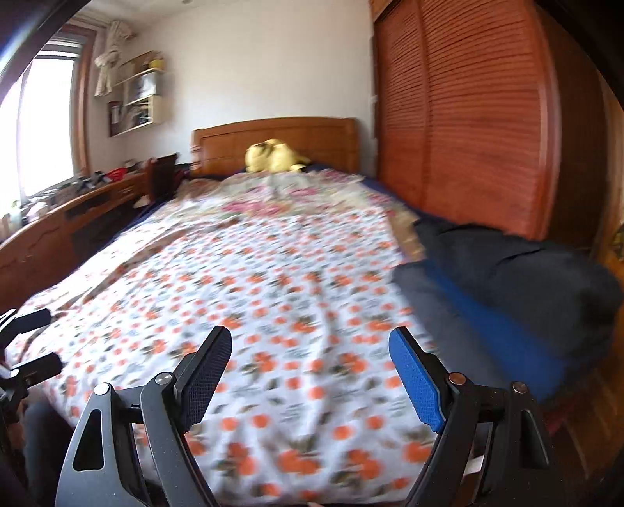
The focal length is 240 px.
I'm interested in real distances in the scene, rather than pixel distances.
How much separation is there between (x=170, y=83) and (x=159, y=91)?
12.6cm

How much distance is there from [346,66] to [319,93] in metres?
0.347

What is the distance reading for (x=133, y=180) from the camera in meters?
1.556

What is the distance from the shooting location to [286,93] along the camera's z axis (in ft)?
5.335

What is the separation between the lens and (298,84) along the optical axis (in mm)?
1588

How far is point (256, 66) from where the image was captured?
148.3cm

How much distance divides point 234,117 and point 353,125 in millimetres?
980

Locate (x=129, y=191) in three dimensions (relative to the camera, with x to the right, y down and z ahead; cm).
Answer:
(-141.1, -63.2, 154.0)

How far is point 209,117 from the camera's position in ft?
5.510

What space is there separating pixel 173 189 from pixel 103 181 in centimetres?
59.2

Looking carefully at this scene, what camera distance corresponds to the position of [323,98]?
5.394 feet

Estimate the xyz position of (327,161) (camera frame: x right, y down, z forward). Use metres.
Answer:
(0.161, -0.857, 1.829)

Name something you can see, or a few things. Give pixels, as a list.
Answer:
- folded dark clothes (507,296)

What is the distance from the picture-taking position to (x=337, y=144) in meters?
1.779

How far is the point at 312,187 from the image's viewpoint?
139.8cm
